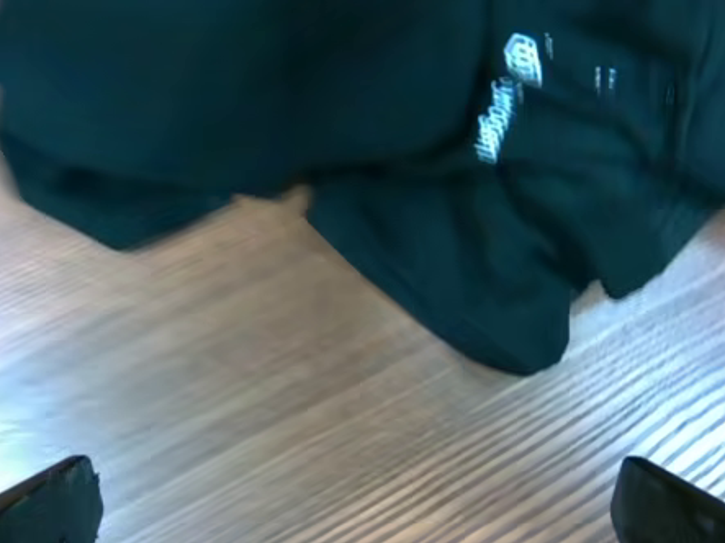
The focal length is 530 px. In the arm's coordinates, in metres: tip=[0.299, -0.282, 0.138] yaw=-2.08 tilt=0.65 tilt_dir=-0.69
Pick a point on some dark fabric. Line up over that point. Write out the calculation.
Dark fabric: pixel (630, 138)
Where the gripper would land: (312, 427)
Offset right in the picture ≈ 0.164 m
Offset up in the picture ≈ 0.149 m
Picture right, in the arm's axes = (cos(yaw), sin(yaw)) = (cos(-2.08), sin(-2.08)) = (-0.487, -0.873)
Picture up, in the arm's axes = (-sin(yaw), cos(yaw)) = (0.873, -0.487)
Move = offset right × picture right + offset up × picture up = 0.164 × (-0.487, -0.873) + 0.149 × (0.873, -0.487) = (0.050, -0.216) m
New position = tip + move = (0.299, -0.282) + (0.050, -0.216) = (0.349, -0.498) m
Distance to move = √(0.050² + (-0.216)²) = 0.222 m
Already lined up (within 0.02 m)? 0.222 ≥ 0.02, so no
